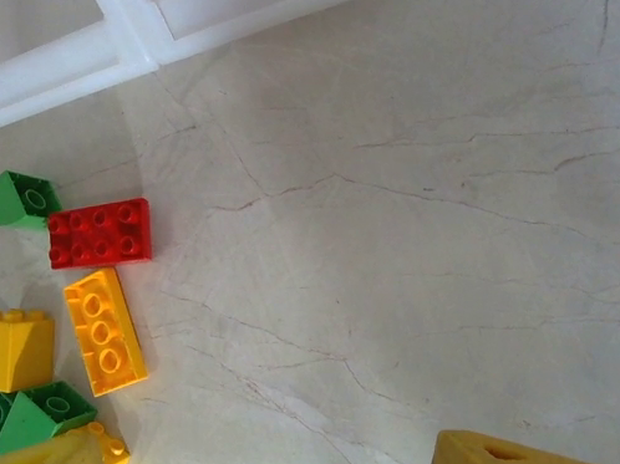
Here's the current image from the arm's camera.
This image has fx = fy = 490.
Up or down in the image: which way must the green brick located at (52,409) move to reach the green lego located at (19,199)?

Up.

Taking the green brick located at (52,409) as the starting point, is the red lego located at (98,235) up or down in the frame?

Up.

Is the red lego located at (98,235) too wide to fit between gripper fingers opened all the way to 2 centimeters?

Yep.

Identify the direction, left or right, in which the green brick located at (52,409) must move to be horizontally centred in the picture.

Right.

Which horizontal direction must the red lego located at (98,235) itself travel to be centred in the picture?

Right.

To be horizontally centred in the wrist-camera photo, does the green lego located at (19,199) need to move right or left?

Right.

